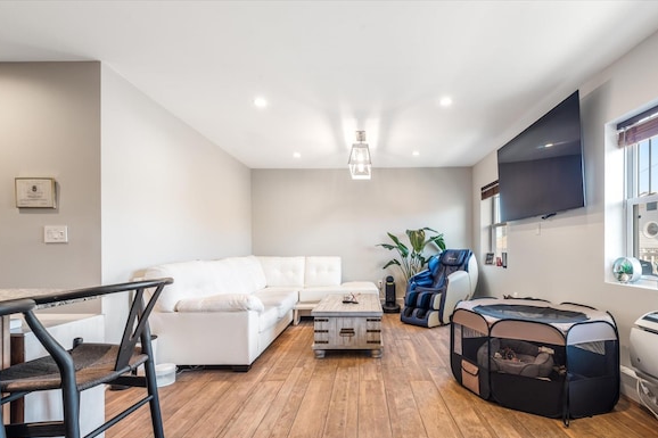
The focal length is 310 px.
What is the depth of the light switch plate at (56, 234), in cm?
226.4
